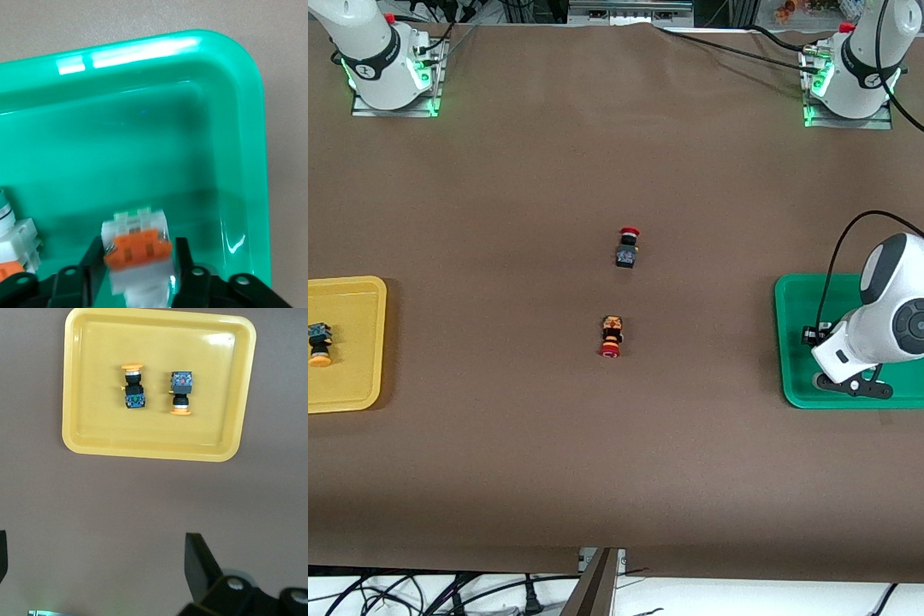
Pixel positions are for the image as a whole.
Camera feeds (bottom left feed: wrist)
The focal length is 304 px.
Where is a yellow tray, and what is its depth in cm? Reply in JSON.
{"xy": [94, 396], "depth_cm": 57.5}
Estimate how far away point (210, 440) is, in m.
0.597
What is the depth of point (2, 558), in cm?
14.4
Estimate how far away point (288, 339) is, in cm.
55.3
